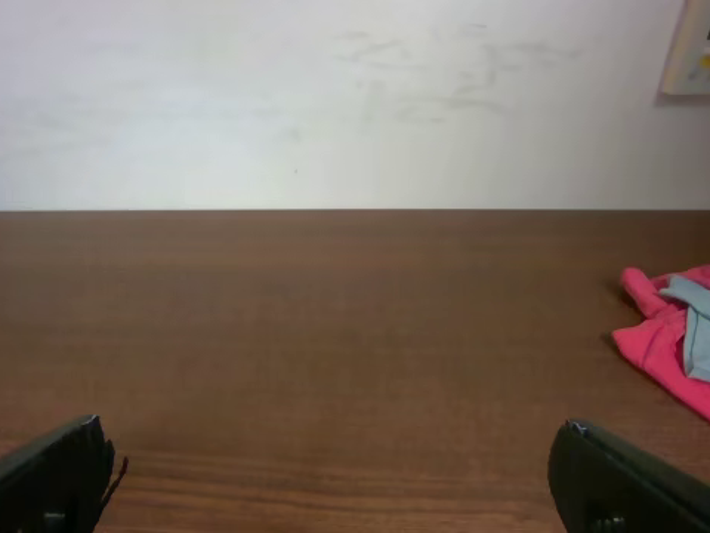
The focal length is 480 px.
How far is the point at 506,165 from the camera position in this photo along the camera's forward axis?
0.599 meters

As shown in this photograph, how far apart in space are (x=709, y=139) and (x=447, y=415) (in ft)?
1.658

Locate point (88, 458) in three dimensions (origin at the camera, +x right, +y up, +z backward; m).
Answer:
(-0.049, -0.035, -0.085)

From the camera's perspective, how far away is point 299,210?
2.045 ft

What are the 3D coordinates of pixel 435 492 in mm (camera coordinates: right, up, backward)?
(45, -126, -271)

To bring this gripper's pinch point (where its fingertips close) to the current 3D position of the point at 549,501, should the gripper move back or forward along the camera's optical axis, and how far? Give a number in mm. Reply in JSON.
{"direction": "forward", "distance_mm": 173}

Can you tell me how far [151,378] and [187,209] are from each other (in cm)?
32.9

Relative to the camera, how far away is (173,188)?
61.3 centimetres

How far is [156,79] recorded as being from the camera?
1.804 ft

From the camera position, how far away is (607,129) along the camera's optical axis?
57.8cm

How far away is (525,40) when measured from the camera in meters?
0.534

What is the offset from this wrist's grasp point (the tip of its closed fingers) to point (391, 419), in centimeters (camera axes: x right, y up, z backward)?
(2.9, -6.6, -22.2)

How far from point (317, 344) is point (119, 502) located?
175 millimetres

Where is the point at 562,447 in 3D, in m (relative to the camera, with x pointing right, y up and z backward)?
(0.040, -0.035, -0.094)

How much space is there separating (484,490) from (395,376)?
0.333 feet

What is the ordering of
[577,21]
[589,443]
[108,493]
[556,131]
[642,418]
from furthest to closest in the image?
[556,131] → [577,21] → [642,418] → [108,493] → [589,443]

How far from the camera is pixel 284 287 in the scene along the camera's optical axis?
45.9 centimetres

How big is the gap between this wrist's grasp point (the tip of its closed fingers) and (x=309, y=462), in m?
0.210

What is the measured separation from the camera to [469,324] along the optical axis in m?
0.408

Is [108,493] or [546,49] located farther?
[546,49]

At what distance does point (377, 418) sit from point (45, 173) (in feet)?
1.821

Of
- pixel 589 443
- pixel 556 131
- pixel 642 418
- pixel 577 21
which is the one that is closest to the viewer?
pixel 589 443

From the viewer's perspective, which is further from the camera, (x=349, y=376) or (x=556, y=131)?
(x=556, y=131)

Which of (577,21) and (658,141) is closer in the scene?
(577,21)

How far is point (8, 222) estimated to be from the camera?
0.593 meters

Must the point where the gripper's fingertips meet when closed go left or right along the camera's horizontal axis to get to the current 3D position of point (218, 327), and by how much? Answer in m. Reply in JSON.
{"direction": "left", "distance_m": 0.112}

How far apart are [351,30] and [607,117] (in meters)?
0.313
